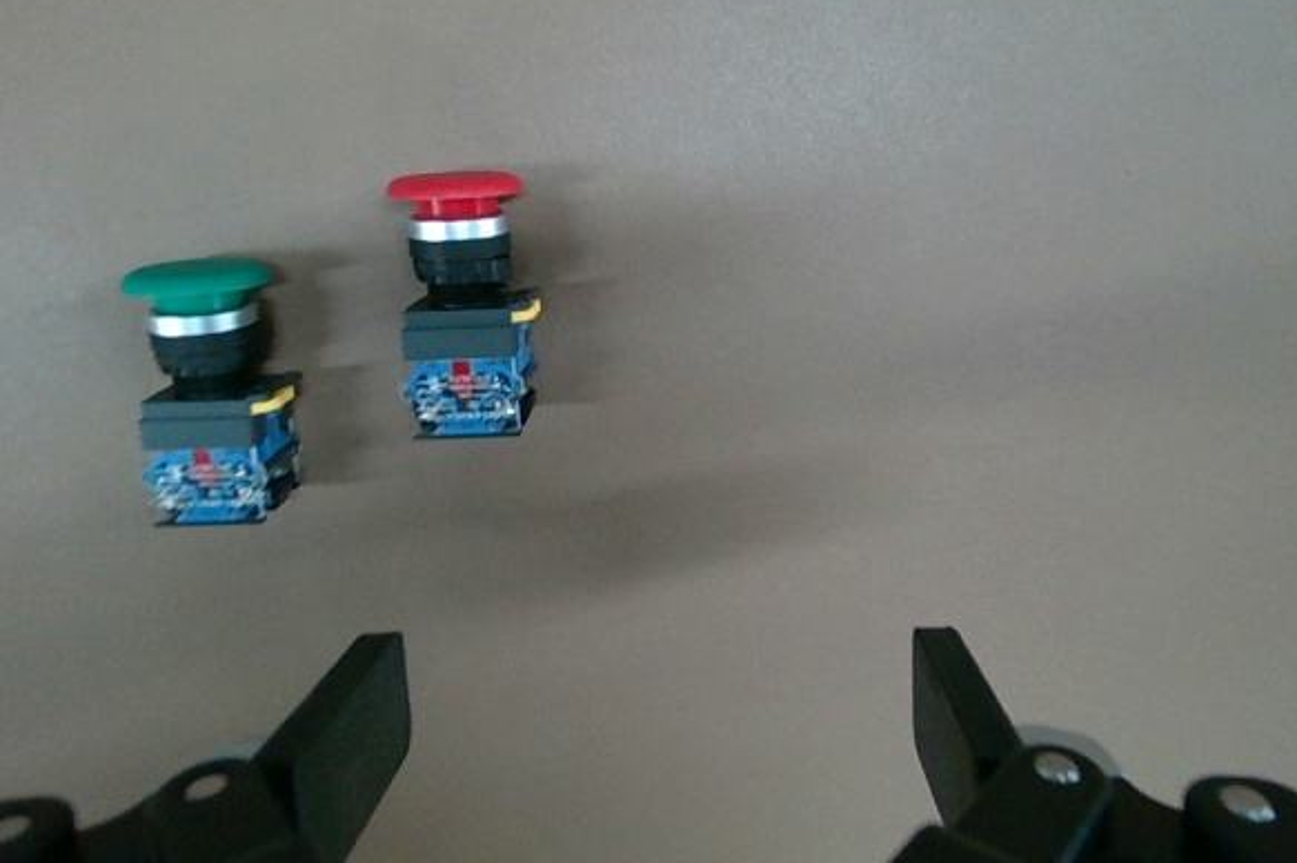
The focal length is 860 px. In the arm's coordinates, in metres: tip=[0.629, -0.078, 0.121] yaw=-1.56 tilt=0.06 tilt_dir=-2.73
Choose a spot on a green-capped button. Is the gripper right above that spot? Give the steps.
Green-capped button: pixel (190, 285)
Going straight down, the gripper lands at: (672, 445)
Error right in the image: about -0.135 m
Error up in the image: about 0.059 m
Image right, in the arm's axes = (cos(yaw), sin(yaw)) = (cos(-1.56), sin(-1.56)) = (0.011, -1.000)
Image up, in the arm's axes = (-sin(yaw), cos(yaw)) = (1.000, 0.011)
Move = error right * image right + error up * image up = -0.135 * (0.011, -1.000) + 0.059 * (1.000, 0.011) = (0.058, 0.136) m
Goal = tip + move = (0.629, -0.078) + (0.058, 0.136) = (0.687, 0.058) m
Length of the move = sqrt(0.058^2 + 0.136^2) = 0.148 m
Lined up (within 0.02 m)? 0.148 >= 0.02, so no
